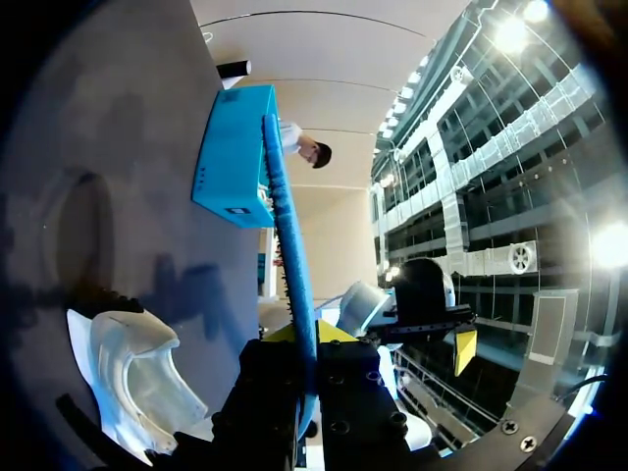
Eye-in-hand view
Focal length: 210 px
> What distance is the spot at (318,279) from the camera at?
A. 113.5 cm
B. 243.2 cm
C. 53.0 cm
B
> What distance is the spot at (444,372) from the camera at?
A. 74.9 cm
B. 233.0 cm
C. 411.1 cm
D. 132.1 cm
C
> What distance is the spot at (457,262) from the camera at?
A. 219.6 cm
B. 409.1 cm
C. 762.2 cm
B
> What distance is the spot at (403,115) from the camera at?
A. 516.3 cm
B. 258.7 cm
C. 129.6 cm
A
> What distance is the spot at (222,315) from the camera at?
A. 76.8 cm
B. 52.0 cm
B
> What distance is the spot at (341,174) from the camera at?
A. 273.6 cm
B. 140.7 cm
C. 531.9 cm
A
